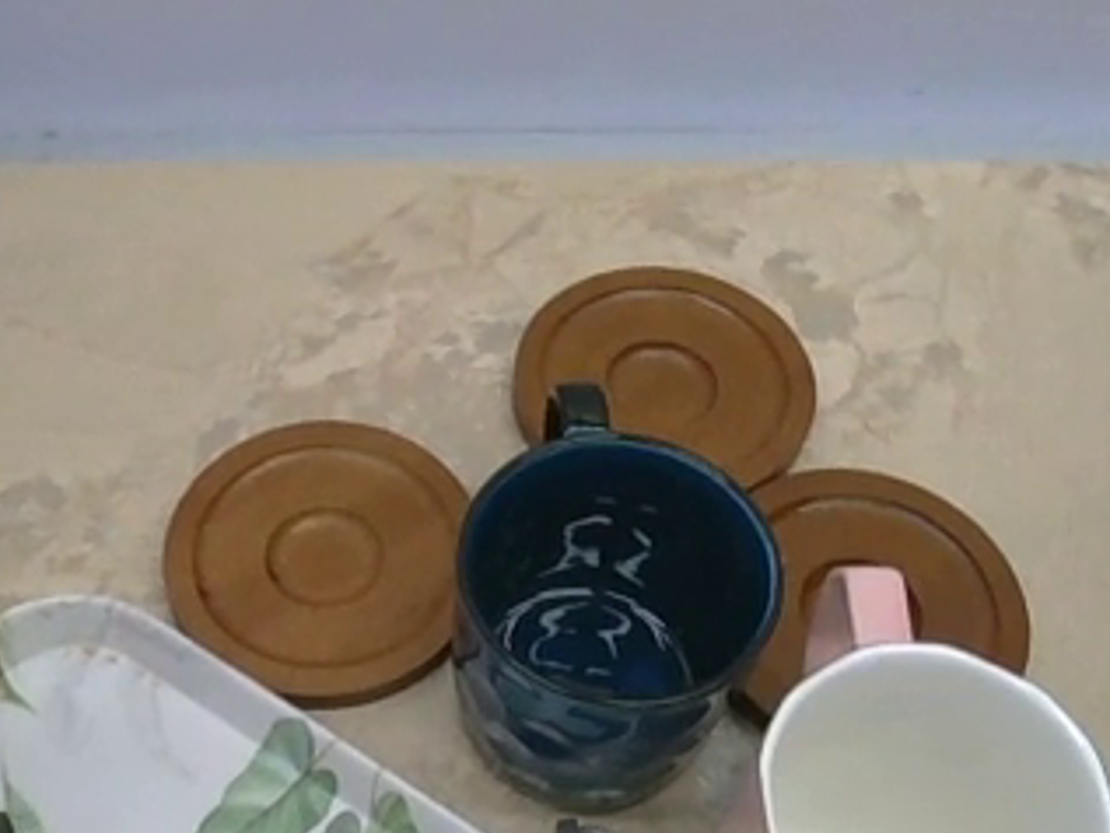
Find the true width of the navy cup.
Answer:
About 9 cm.
